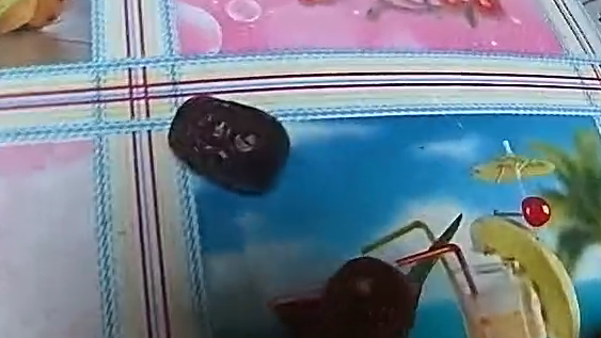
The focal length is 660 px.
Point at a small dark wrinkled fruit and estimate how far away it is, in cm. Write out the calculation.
Position in the image: (241, 148)
Endpoints: (172, 119), (283, 167)
Apparent span = sqrt((283 - 172)^2 + (167 - 119)^2) = 121 px
Physical span ≈ 2.7 cm
Depth = focal length * physical span / apparent span = 660 * 2.7 / 121 = 14.7 cm
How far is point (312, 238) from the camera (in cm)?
15.0
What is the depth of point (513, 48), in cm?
18.4
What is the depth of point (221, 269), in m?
0.145
